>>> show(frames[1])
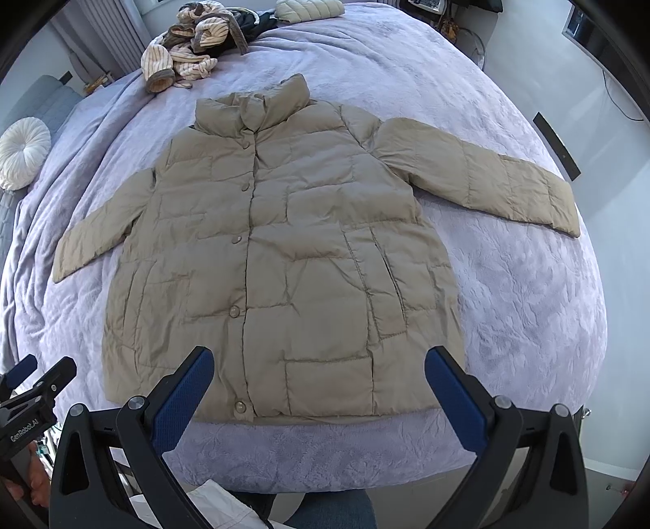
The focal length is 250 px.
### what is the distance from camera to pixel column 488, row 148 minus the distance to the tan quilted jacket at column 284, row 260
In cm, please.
4.9 cm

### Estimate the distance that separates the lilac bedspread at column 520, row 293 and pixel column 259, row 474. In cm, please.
46.6 cm

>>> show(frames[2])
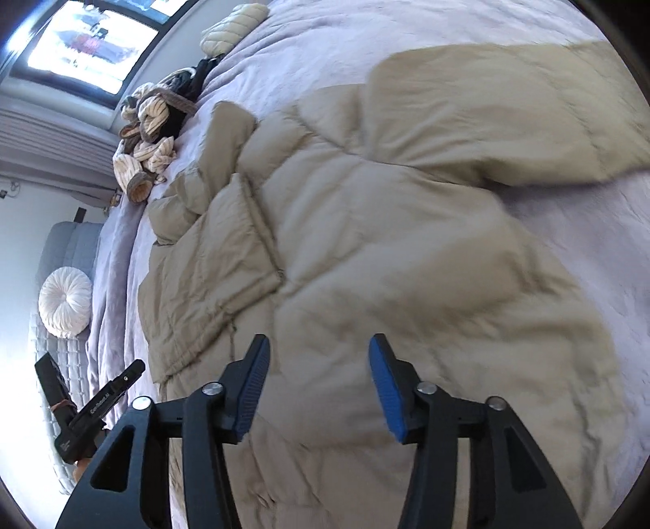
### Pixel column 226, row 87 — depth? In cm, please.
46.2 cm

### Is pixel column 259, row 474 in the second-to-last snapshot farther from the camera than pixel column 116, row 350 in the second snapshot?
no

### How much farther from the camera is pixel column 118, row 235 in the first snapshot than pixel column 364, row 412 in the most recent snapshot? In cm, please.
24.3 cm

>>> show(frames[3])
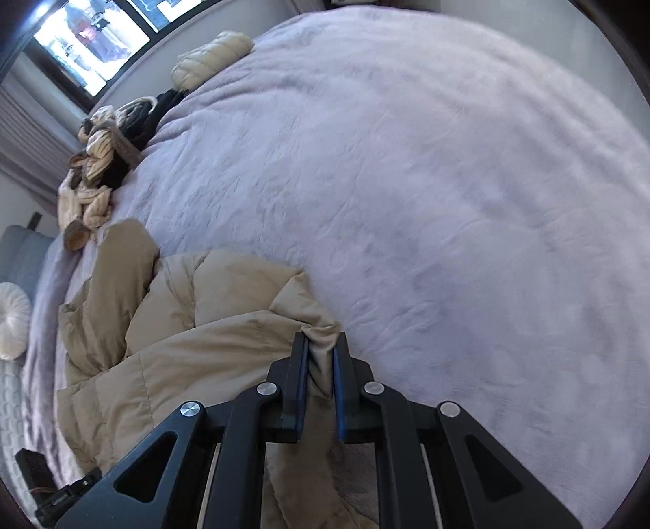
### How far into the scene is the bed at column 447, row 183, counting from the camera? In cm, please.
14.7 cm

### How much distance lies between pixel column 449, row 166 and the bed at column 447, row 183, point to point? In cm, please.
1.7 cm

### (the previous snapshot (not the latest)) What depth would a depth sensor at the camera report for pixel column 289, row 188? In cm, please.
21.8 cm

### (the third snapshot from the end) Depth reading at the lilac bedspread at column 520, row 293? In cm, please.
29.6 cm

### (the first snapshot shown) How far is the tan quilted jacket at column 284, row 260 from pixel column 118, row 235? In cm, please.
36.4 cm

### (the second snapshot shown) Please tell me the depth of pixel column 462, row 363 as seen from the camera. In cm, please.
11.1 cm

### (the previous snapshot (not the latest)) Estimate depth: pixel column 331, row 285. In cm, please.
16.7 cm

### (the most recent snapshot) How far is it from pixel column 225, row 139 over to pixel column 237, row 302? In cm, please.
26.6 cm

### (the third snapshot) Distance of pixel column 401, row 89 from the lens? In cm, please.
19.9 cm

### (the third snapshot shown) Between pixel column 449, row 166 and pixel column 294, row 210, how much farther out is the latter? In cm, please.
4.0 cm

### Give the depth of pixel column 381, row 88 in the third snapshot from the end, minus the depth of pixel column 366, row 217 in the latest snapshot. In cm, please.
28.1 cm

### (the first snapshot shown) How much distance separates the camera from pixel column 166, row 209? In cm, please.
37.8 cm

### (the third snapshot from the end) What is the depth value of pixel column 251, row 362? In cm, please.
27.6 cm

